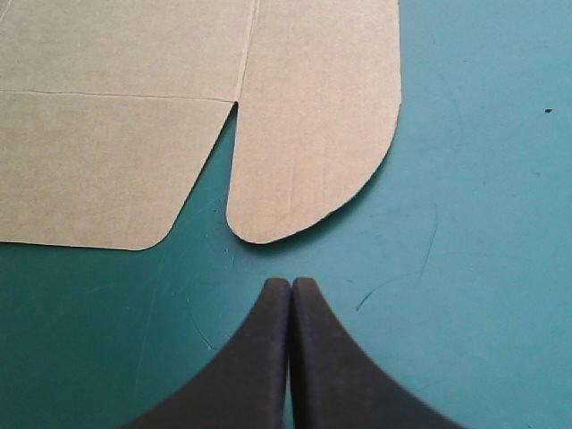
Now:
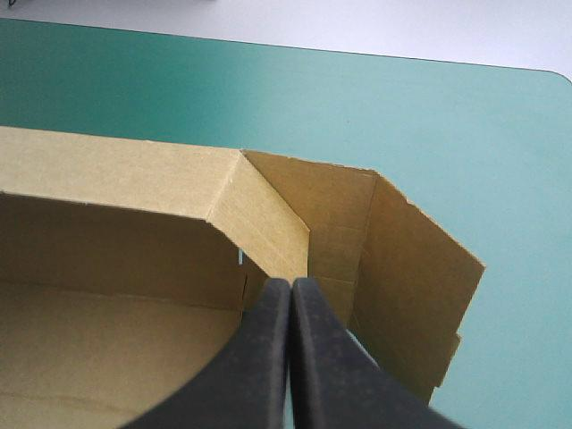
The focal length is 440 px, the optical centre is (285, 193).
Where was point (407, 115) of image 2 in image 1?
out of view
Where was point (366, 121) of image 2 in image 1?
out of view
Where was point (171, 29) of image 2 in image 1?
out of view
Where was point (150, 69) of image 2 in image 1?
out of view
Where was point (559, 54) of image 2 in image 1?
out of view
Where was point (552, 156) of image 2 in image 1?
out of view
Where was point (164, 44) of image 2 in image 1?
out of view
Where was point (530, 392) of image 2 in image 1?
out of view
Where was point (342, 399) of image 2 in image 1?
on the gripper
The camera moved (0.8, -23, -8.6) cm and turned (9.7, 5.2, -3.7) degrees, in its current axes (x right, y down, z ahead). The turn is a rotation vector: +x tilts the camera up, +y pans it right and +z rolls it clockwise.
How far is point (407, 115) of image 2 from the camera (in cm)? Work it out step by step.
In image 1: out of view, so can't triangulate
Depth by eye ≈ 57.3 cm
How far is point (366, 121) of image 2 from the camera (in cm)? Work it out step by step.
In image 1: out of view, so can't triangulate
Depth by eye ≈ 56.8 cm
